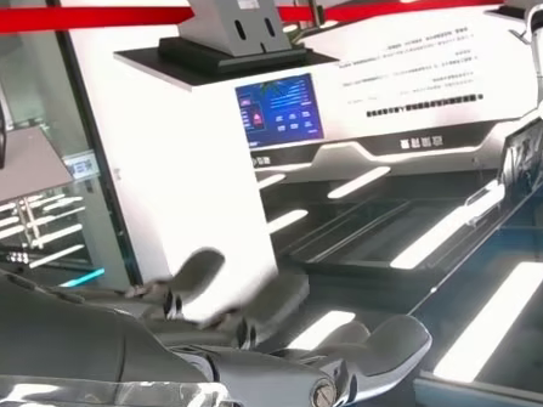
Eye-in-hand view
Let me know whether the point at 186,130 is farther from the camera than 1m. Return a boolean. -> true
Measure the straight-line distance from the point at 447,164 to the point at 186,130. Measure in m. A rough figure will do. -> 3.8
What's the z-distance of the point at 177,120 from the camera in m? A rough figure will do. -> 3.3
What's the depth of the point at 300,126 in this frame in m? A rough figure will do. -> 6.9
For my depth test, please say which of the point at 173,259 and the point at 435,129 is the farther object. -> point at 435,129
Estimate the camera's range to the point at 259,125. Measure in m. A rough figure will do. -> 6.9
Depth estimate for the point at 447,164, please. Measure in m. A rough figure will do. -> 6.2
